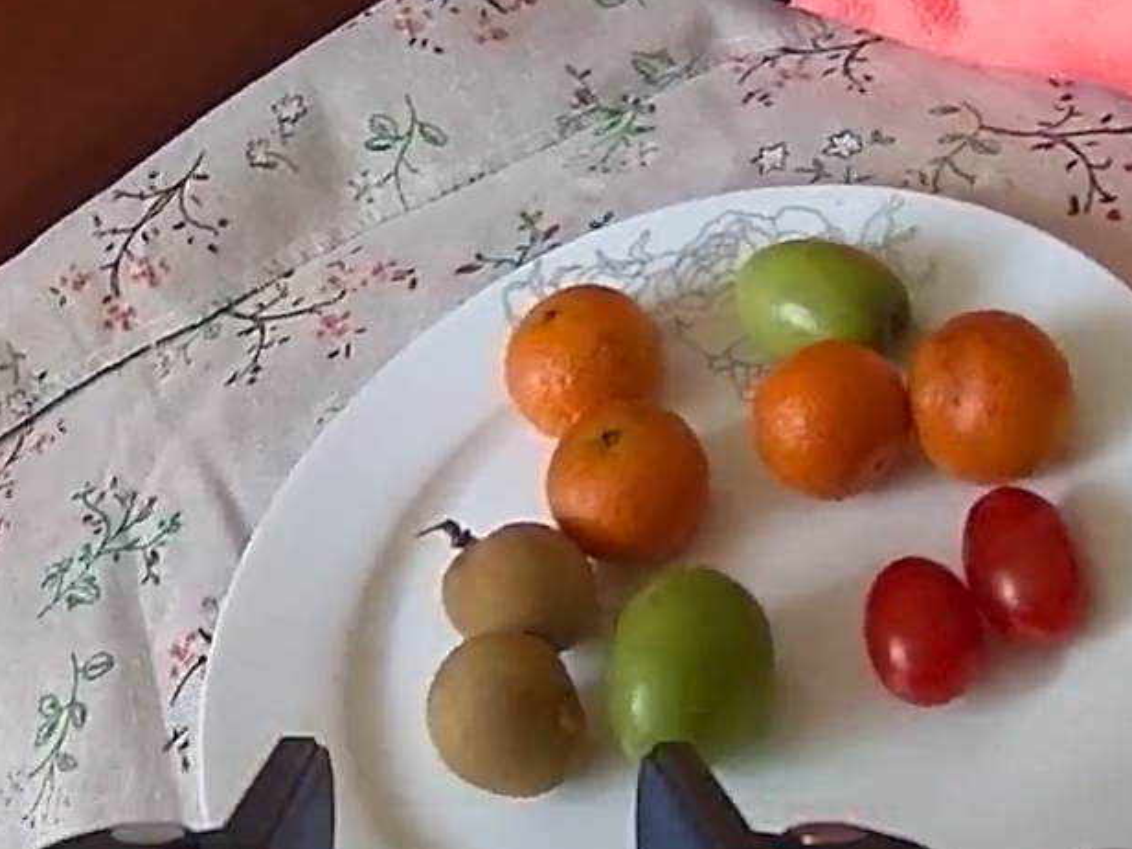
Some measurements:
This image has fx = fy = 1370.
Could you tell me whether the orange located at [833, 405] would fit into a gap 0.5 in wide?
no
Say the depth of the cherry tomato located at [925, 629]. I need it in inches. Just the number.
8.3
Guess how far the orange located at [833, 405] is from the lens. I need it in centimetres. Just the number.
23.8
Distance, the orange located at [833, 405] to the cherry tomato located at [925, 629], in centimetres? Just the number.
4.6
